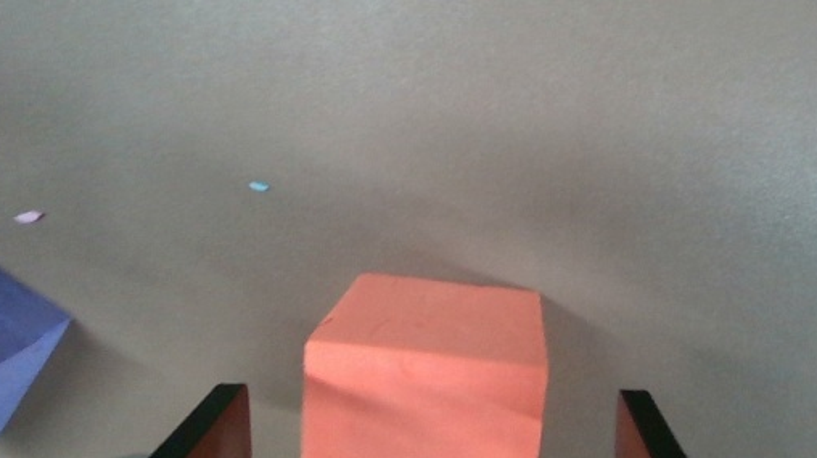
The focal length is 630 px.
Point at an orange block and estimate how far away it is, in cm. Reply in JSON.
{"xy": [422, 436], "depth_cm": 16.0}
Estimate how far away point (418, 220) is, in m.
0.212
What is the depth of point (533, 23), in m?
0.199
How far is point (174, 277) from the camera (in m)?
0.218
